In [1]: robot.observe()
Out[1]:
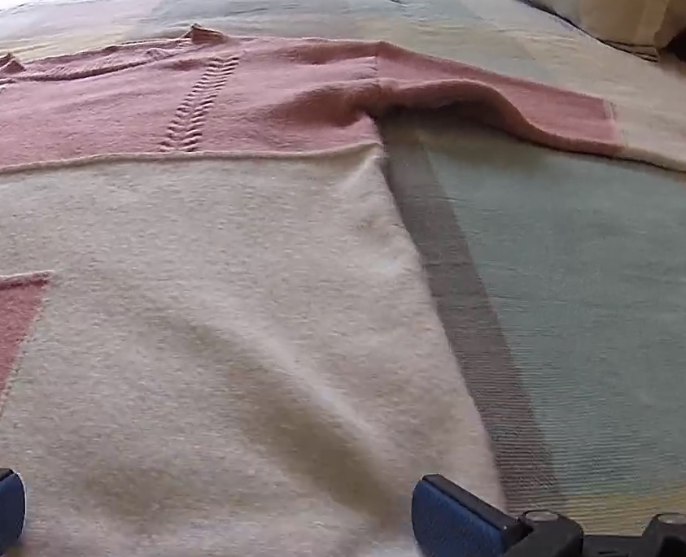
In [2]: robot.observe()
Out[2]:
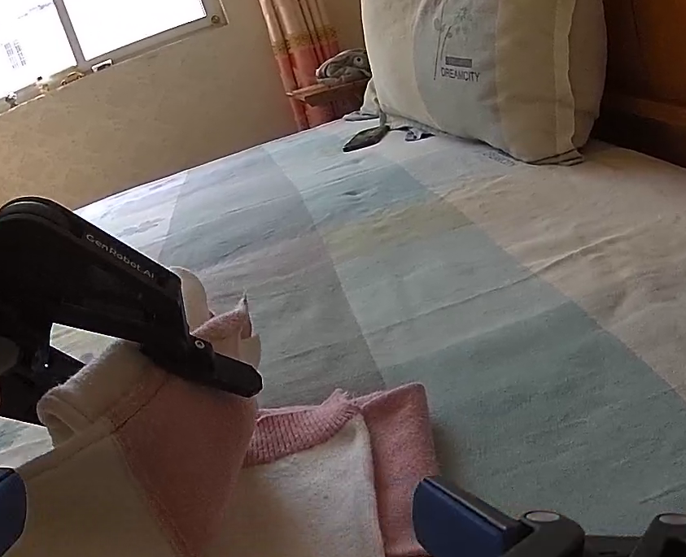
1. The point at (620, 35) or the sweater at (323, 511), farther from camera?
The point at (620, 35) is the more distant one.
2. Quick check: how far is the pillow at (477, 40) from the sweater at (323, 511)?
It's about 75.4cm.
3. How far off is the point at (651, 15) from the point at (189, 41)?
That's roughly 221.4cm.
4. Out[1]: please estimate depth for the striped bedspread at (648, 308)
Maybe 23.7cm.
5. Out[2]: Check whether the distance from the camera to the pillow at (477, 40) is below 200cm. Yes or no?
yes
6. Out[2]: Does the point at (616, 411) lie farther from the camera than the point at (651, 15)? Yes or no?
no
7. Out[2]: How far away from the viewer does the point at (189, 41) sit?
Roughly 250.5cm from the viewpoint.
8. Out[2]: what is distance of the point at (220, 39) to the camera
The depth is 252.4cm.
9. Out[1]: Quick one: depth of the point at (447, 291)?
23.4cm or so.
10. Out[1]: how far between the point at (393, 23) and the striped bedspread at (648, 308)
Roughly 49.9cm in a straight line.
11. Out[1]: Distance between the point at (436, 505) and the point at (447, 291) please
About 12.0cm apart.
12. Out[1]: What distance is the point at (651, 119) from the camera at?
The depth is 44.1cm.
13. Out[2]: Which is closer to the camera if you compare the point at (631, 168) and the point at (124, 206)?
Looks like the point at (631, 168).
